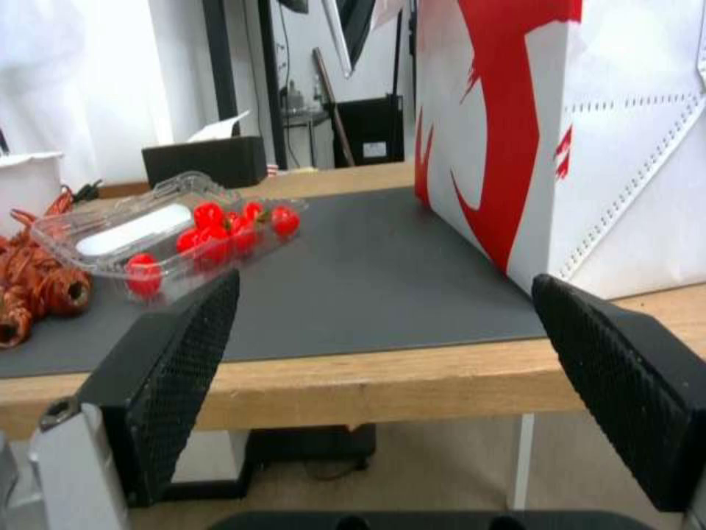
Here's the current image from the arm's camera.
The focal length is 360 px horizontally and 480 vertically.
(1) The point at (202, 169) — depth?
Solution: Around 74.0 centimeters
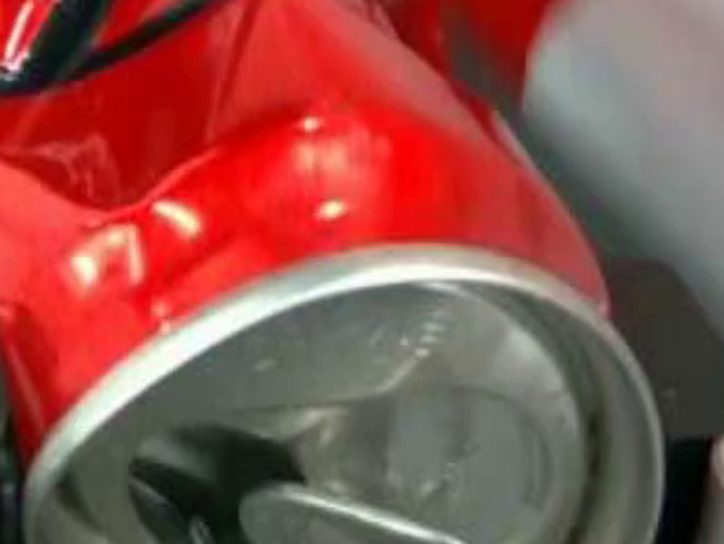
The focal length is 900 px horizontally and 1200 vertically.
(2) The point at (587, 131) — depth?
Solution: Around 19.6 centimeters
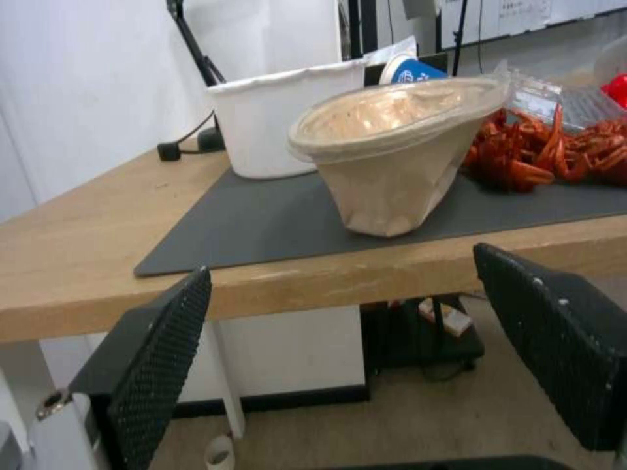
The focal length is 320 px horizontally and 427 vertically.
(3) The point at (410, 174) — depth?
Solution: Around 19.0 centimeters
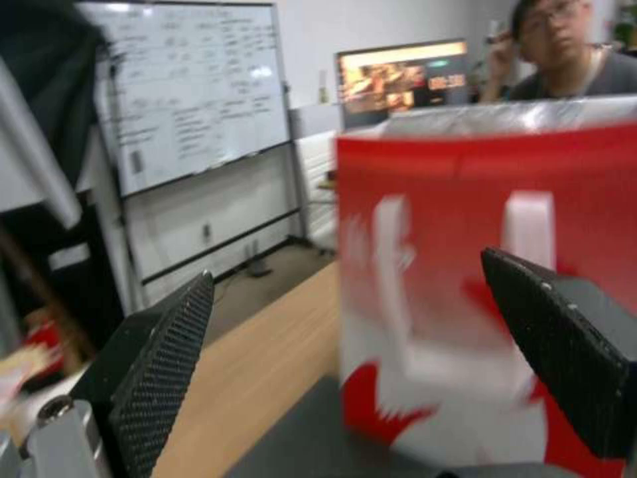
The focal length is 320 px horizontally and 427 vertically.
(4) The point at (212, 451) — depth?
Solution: Around 44.9 centimeters
